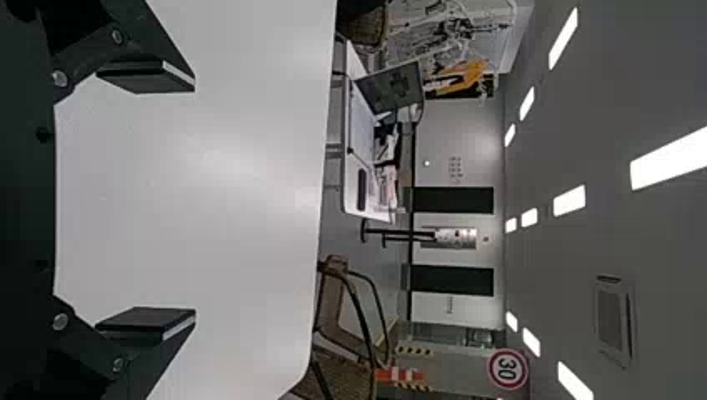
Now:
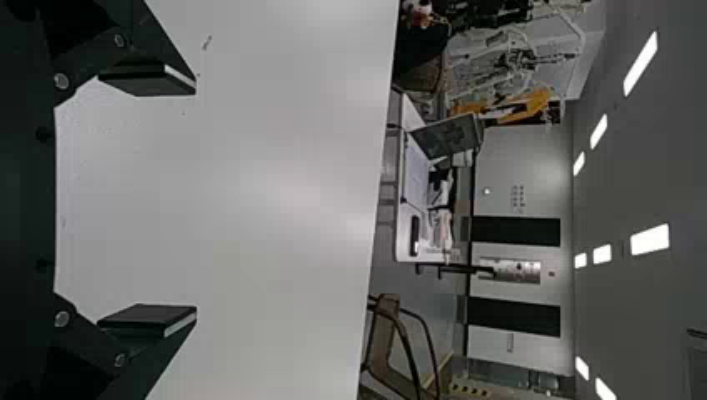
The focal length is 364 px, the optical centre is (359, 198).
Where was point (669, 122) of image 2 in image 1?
[587, 93]
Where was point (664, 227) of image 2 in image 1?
[581, 188]
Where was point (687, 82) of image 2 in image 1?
[602, 55]
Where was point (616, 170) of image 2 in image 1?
[542, 139]
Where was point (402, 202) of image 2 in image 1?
[349, 153]
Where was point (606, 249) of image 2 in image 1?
[532, 212]
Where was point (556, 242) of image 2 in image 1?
[489, 209]
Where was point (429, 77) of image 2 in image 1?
[372, 31]
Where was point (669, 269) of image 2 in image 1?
[585, 226]
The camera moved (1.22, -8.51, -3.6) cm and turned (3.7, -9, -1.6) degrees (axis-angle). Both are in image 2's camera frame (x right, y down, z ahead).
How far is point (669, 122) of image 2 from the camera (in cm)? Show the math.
In image 1: (587, 93)
Lens distortion: small
Corrected for the turn = (587, 93) rotated by (-3.7, 9, 1.6) degrees = (674, 115)
Shift in y = 115 − 122 = -7 px, too small to triangulate
Depth ≈ 405.8 cm
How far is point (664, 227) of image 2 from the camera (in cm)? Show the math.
In image 1: (581, 188)
Lens distortion: small
Corrected for the turn = (581, 188) rotated by (-3.7, 9, 1.6) degrees = (669, 220)
Shift in y = 220 − 227 = -7 px, too small to triangulate
Depth ≈ 406.6 cm
